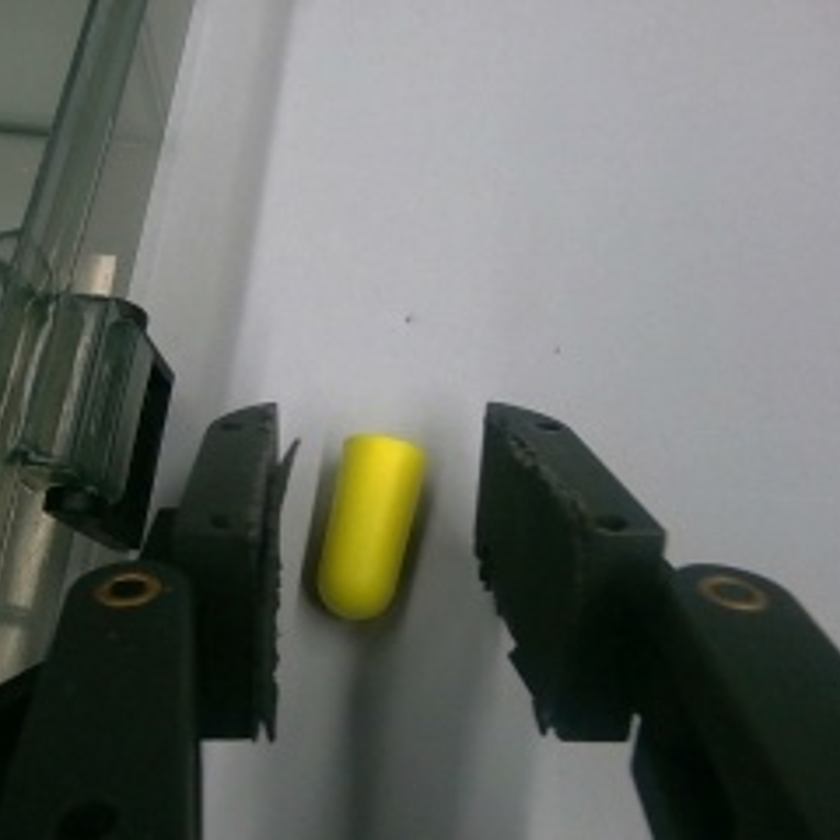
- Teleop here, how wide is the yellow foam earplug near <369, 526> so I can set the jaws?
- Approximately 12 millimetres
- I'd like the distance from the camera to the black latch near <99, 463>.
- Approximately 87 millimetres
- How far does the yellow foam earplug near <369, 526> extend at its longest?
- Approximately 26 millimetres
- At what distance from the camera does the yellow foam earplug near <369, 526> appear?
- Approximately 104 millimetres
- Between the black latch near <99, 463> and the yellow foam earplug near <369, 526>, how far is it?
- Approximately 38 millimetres
